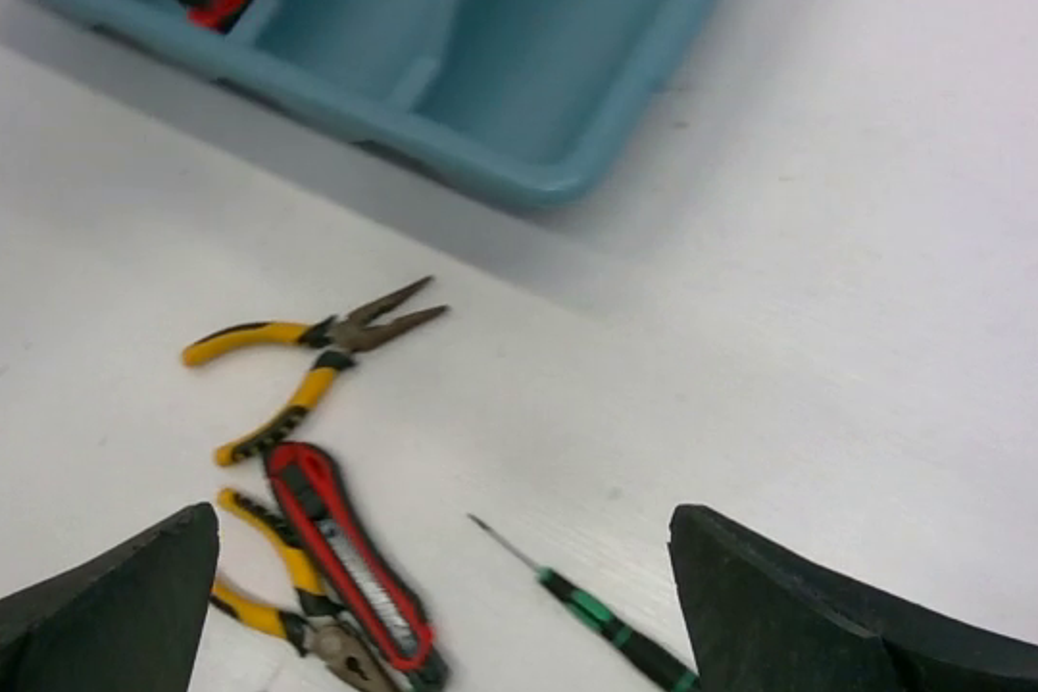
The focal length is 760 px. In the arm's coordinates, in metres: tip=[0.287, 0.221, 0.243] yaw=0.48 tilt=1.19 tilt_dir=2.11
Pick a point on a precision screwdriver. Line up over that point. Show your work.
Precision screwdriver: pixel (642, 652)
Spot straight below the gripper: (528, 621)
Offset right in the picture ≈ 0.055 m
Offset up in the picture ≈ -0.016 m
Picture right, in the arm's axes = (cos(yaw), sin(yaw)) = (cos(0.48), sin(0.48)) = (0.887, 0.462)
Picture up, in the arm's axes = (-sin(yaw), cos(yaw)) = (-0.462, 0.887)
Move = offset right * picture right + offset up * picture up = 0.055 * (0.887, 0.462) + (-0.016) * (-0.462, 0.887) = (0.056, 0.011) m
Goal = tip + move = (0.287, 0.221) + (0.056, 0.011) = (0.343, 0.232) m
Length of the move = sqrt(0.056^2 + 0.011^2) = 0.057 m
Already lined up (within 0.02 m)? 0.057 >= 0.02, so no
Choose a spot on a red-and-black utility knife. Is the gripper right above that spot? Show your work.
Red-and-black utility knife: pixel (306, 475)
Spot straight below the gripper: (528, 621)
Offset right in the picture ≈ -0.114 m
Offset up in the picture ≈ 0.077 m
Picture right, in the arm's axes = (cos(yaw), sin(yaw)) = (cos(0.48), sin(0.48)) = (0.887, 0.462)
Picture up, in the arm's axes = (-sin(yaw), cos(yaw)) = (-0.462, 0.887)
Move = offset right * picture right + offset up * picture up = -0.114 * (0.887, 0.462) + 0.077 * (-0.462, 0.887) = (-0.137, 0.016) m
Goal = tip + move = (0.287, 0.221) + (-0.137, 0.016) = (0.150, 0.237) m
Length of the move = sqrt((-0.137)^2 + 0.016^2) = 0.138 m
Lined up (within 0.02 m)? 0.138 >= 0.02, so no
